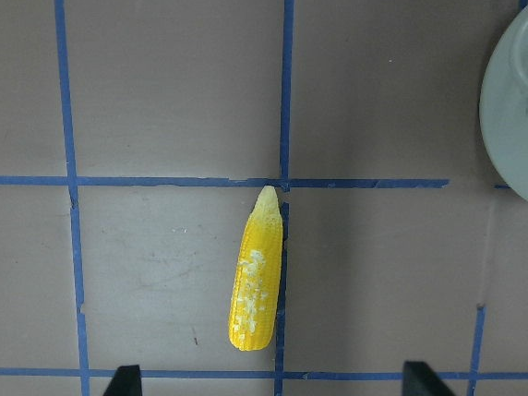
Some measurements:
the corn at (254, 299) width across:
4 cm
